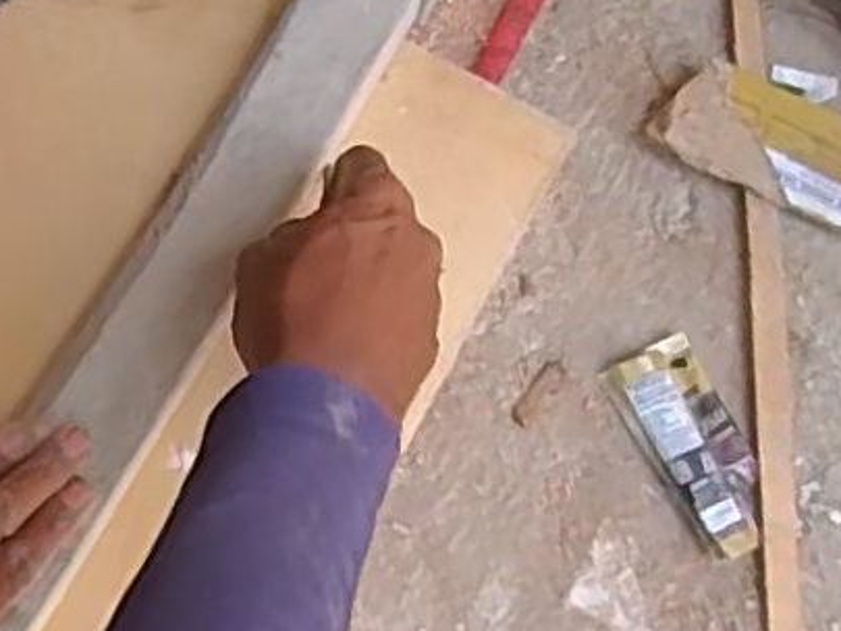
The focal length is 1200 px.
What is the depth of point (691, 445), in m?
0.644
